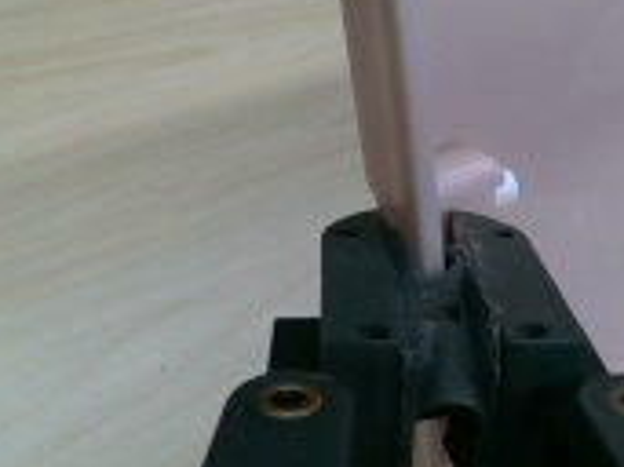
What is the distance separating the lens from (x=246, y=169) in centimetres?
32.2

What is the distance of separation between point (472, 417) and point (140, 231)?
0.761 feet

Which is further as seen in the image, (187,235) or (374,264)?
(187,235)

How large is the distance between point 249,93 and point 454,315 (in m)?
0.26

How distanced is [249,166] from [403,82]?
0.23 m

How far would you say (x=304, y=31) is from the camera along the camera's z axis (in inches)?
14.45

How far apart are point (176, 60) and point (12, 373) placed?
0.15 metres

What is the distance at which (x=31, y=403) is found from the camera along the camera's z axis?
263 mm

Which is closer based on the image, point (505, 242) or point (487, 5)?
point (505, 242)

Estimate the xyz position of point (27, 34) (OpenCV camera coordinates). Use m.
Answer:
(-0.120, -0.084, 0.342)

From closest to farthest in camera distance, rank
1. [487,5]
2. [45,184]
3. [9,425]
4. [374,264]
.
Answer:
[374,264] → [487,5] → [9,425] → [45,184]

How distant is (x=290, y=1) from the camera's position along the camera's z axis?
14.80 inches

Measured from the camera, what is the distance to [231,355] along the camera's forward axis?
0.921 ft

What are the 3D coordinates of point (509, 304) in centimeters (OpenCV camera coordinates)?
(2.3, 0.8, 8.9)

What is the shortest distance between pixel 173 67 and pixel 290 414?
11.50 inches

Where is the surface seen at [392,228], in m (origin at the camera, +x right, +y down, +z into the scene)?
(0.012, -0.001, 0.119)

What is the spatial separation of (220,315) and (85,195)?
0.233 feet

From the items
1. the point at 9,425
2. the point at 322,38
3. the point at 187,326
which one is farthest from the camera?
the point at 322,38

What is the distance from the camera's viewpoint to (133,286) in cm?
28.9

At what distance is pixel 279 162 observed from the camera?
0.33 metres

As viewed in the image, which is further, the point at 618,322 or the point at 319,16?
the point at 319,16

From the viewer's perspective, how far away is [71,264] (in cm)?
29.0

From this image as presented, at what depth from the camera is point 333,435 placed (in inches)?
2.68
